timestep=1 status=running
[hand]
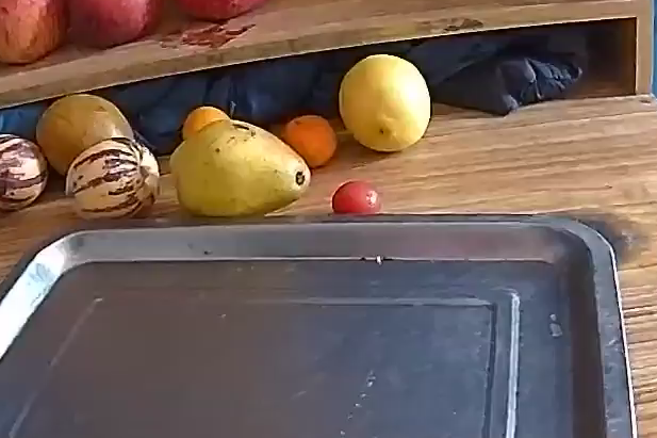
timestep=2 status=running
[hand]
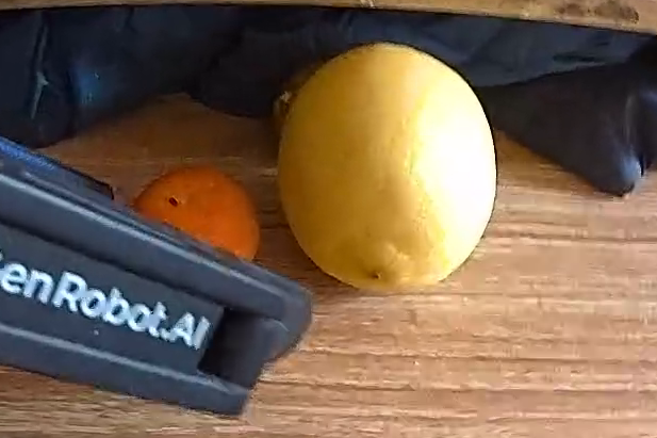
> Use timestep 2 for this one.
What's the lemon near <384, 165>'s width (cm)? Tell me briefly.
Somewhere near 5.3 cm.
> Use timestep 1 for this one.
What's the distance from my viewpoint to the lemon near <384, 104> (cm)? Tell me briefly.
About 44.4 cm.
